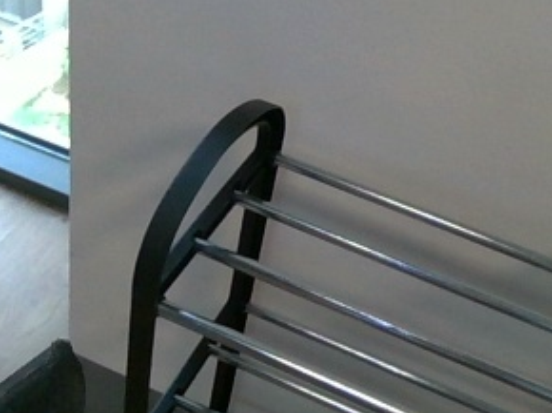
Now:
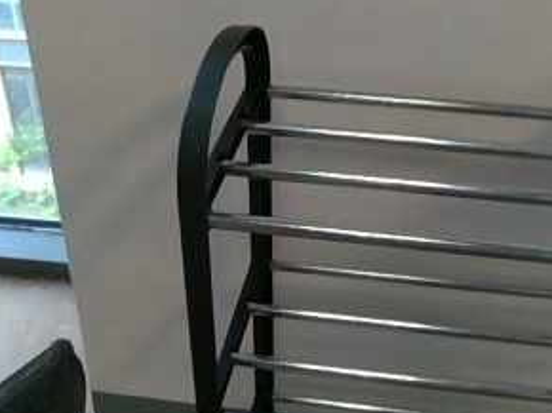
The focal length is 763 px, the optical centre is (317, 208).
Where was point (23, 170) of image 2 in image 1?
hidden
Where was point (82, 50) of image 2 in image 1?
[118, 61]
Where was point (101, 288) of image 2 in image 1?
[95, 270]
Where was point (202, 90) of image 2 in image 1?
[181, 189]
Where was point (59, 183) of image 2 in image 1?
[73, 171]
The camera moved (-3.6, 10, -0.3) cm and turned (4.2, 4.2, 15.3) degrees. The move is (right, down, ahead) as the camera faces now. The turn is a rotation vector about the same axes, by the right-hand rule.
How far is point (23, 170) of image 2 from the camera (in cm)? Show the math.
In image 1: hidden, so can't triangulate
Estimated depth ≈ 124.3 cm
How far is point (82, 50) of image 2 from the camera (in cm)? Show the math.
In image 1: (118, 61)
Lens distortion: small
Corrected for the turn = (118, 61) rotated by (-4.2, -4.2, -15.3) degrees = (35, 181)
Disparity in y = 181 - 50 = 131 px
Pixels from centre = 181 - 208 = -27 px
Depth = (focal length · move down - pixels from centre · move ahead) / disparity = (763 · 10 - (-27) · (-0.3)) / 131 = (7630 - 8.1) / 131 = 7621.9 / 131 = 58.2 cm
